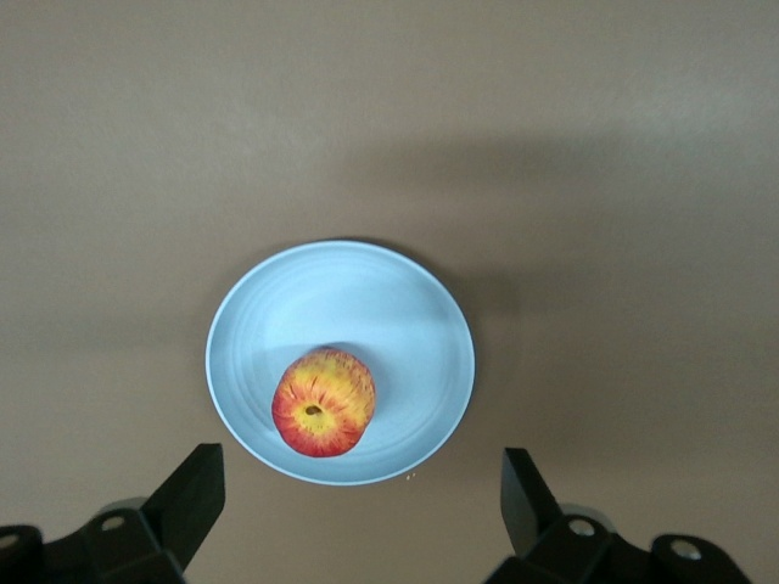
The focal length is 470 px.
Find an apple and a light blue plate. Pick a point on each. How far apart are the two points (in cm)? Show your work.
Apple: pixel (323, 406), depth ≈ 31.6 cm
Light blue plate: pixel (356, 297), depth ≈ 35.5 cm
Gap in the image plane ≈ 7.6 cm
Depth gap = 35.5 − 31.6 = 3.9 cm
Total distance = √(gap in the image plane² + depth gap²) = √(7.6² + 3.9²) = 8.5 cm
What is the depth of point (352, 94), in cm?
31.8
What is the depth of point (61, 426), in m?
0.39
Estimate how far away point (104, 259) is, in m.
0.35
